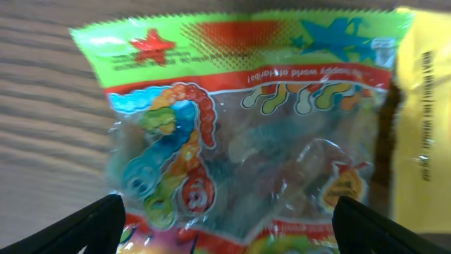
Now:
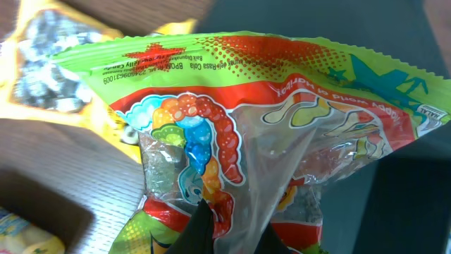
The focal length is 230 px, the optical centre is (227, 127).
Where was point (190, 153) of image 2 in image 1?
moved
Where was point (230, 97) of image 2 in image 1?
moved
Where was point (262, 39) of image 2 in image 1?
moved
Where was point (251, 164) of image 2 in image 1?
moved
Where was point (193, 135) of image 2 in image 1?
moved
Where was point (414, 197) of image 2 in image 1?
out of view
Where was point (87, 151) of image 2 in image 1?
out of view
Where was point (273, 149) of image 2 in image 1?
moved
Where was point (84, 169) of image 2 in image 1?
out of view
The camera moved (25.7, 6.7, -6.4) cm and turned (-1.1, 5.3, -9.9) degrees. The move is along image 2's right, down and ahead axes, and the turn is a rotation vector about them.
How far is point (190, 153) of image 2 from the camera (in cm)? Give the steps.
In image 1: it moved, so can't triangulate
Estimated depth ≈ 8.8 cm
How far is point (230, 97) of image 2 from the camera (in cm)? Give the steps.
In image 1: it moved, so can't triangulate
Estimated depth ≈ 8.4 cm
